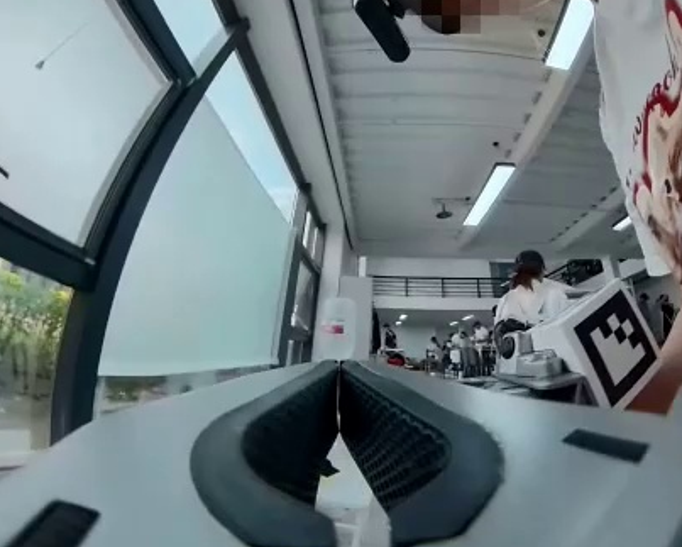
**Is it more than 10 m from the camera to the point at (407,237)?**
no

